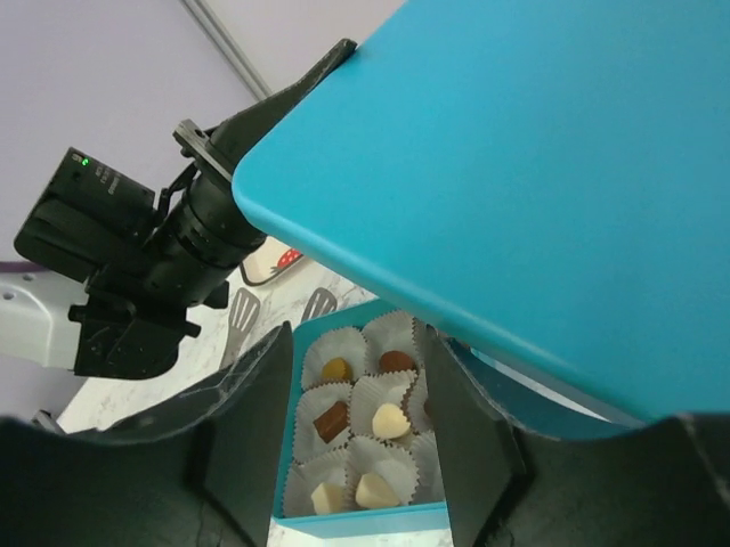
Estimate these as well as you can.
> To set a sponge in the opposite half of the image from the lid @ [510, 168], should the robot put it in the right or left half?
Left.
> Facing the same way as the lens, would the lid @ [510, 168] be off to your left or right?
Right.
